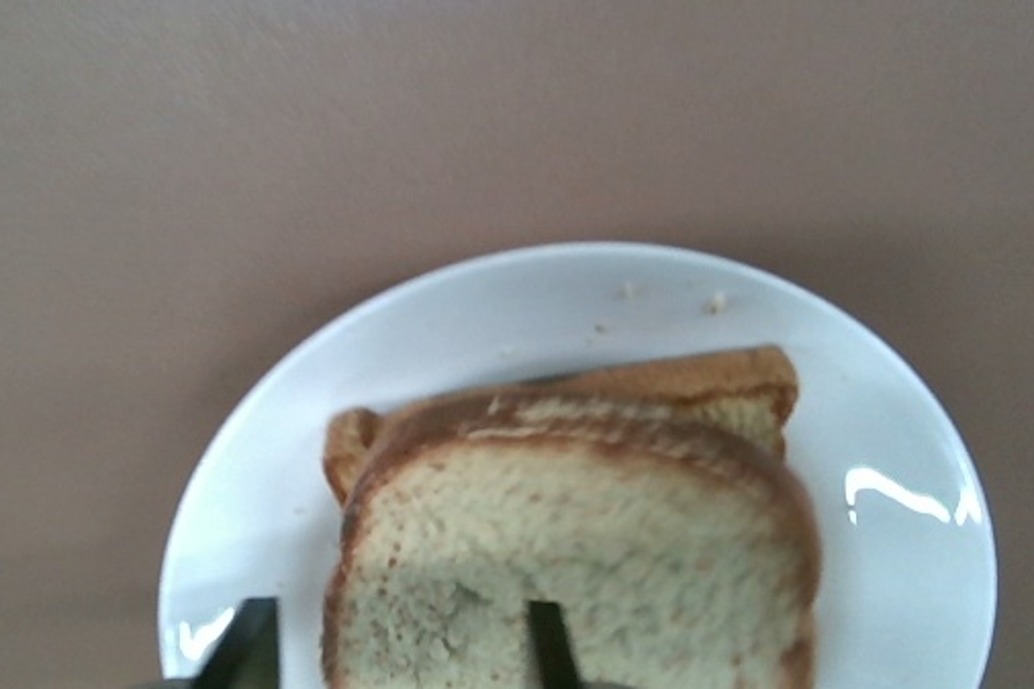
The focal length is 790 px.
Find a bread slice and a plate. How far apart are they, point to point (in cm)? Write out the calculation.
Bread slice: at (654, 522), depth ≈ 17.8 cm
Plate: at (910, 587), depth ≈ 22.1 cm
Offset in the image plane ≈ 8.8 cm
Depth offset = 22.1 - 17.8 = 4.3 cm
Distance = sqrt(offset in the image plane^2 + depth offset^2) = sqrt(8.8^2 + 4.3^2) = 9.8 cm
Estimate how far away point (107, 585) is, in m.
0.242
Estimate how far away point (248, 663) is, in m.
0.136
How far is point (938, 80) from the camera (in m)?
0.207
